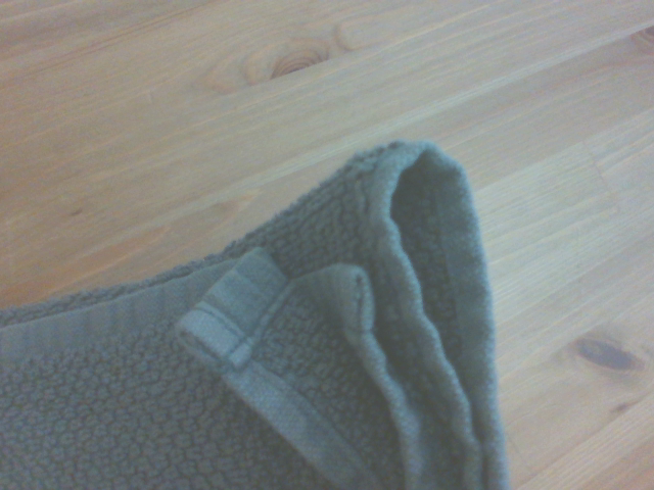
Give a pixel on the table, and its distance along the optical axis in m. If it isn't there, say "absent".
204,93, 0.29 m
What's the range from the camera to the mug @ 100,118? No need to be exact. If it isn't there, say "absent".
absent
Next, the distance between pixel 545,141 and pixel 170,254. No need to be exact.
Somewhere around 0.21 m.
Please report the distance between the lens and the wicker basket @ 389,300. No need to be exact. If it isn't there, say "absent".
absent
